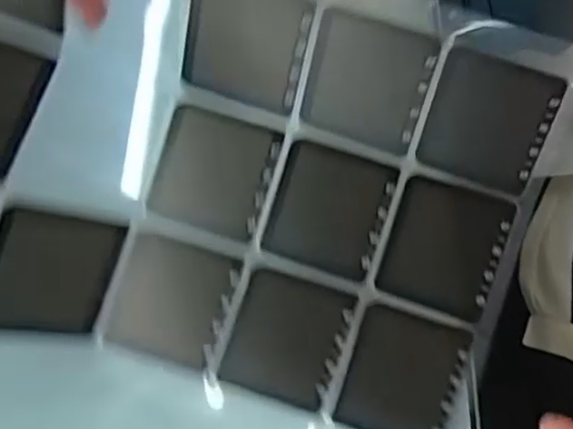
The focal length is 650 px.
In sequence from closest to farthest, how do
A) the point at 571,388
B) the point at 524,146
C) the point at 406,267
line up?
1. the point at 524,146
2. the point at 406,267
3. the point at 571,388

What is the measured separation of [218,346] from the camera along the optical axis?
0.977 feet

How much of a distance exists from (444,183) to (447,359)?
7.7cm

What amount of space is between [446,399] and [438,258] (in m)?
0.060

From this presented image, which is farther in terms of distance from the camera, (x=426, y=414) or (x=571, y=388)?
(x=571, y=388)

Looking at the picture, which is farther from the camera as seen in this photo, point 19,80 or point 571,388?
point 571,388

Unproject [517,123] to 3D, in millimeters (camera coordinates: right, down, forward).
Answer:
(95, -37, 254)

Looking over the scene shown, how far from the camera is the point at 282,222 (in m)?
0.292

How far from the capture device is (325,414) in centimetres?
28.5

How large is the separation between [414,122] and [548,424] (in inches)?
5.04

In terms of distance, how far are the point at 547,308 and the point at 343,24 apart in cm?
22.5

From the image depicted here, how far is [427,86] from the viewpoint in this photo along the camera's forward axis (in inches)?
10.16

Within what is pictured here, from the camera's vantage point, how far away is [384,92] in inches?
10.47

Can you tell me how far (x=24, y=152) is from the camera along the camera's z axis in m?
0.275

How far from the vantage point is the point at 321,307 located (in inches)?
11.48

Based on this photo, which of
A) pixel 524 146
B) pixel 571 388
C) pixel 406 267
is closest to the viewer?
pixel 524 146

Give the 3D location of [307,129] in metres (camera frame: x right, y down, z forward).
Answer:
(0.010, -0.037, 0.282)

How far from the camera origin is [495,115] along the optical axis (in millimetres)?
255

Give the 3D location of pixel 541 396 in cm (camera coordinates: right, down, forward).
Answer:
(15.7, 11.3, 38.5)

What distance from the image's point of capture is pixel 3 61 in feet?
0.824

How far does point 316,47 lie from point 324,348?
131mm

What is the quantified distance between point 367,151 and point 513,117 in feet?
0.211

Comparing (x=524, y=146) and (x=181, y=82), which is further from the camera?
(x=181, y=82)
